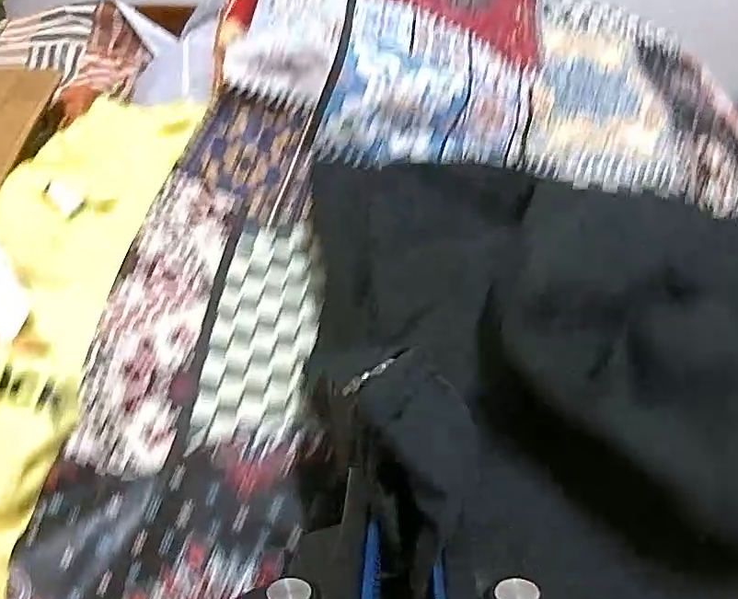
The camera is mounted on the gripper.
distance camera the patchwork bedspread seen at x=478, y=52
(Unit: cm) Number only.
56.0

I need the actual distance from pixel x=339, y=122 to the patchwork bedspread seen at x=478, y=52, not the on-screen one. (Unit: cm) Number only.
19.0

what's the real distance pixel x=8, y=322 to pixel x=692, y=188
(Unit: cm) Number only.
59.9

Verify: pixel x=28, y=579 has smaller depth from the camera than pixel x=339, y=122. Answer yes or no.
Yes

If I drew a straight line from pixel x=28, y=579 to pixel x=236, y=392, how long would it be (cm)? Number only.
16.5

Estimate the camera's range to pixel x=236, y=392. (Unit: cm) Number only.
33.0

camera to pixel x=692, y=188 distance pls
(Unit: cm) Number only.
50.9

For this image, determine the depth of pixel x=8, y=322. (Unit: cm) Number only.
27.4

